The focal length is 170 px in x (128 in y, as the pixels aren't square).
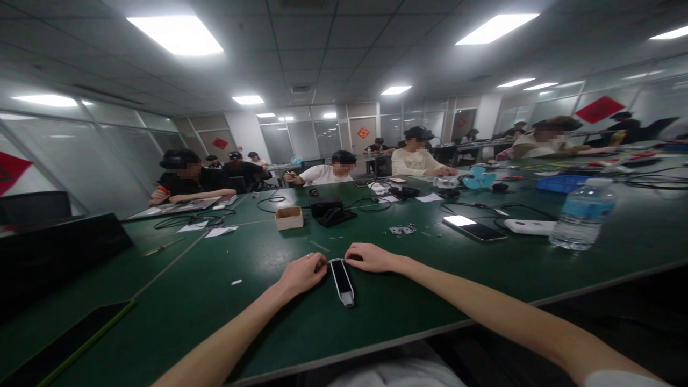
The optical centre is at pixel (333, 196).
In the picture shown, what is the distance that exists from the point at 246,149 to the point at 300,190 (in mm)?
5601

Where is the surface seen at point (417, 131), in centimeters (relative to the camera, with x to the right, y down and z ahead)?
(70.2, -71.7, 142.3)

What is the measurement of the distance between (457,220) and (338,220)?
1.351ft

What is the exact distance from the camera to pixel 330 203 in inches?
28.67

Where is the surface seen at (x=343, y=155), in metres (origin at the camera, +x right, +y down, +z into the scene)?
(0.075, -0.399, 1.265)

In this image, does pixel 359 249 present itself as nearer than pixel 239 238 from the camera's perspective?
Yes

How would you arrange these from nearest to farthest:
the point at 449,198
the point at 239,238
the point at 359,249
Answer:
the point at 359,249 → the point at 239,238 → the point at 449,198

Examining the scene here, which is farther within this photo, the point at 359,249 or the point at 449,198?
the point at 449,198

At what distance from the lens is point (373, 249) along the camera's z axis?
15.69 inches

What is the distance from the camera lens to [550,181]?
80.4 cm

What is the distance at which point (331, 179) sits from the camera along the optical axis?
1.45 m

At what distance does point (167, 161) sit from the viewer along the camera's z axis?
112.5cm

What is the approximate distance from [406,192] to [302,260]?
29.23 inches

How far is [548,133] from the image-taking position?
5.673ft

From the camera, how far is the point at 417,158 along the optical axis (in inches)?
63.02

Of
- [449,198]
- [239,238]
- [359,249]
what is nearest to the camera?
[359,249]

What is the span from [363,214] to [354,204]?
5.99 inches

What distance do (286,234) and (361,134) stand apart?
20.091 feet

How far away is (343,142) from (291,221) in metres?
5.56

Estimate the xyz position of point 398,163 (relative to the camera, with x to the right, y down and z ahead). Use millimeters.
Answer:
(608, -408, 1583)

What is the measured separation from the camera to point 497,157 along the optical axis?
209.1 centimetres

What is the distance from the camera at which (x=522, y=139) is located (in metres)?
1.75
